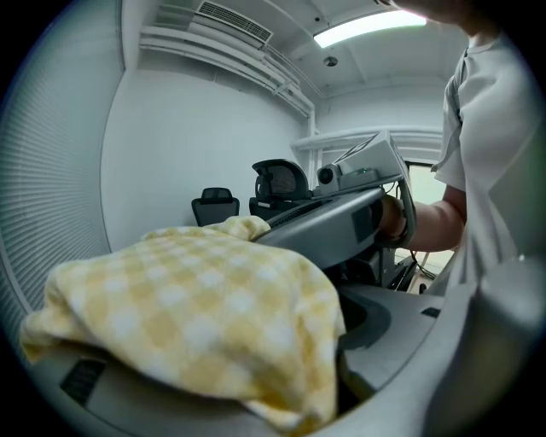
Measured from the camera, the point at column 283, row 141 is 2170 mm away.
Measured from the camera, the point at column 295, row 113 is 2224 mm away.
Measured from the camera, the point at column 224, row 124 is 1416 mm away.
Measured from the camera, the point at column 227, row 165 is 1584 mm away.
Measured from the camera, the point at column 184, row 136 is 1137 mm away.
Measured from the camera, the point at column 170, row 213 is 1211 mm away.
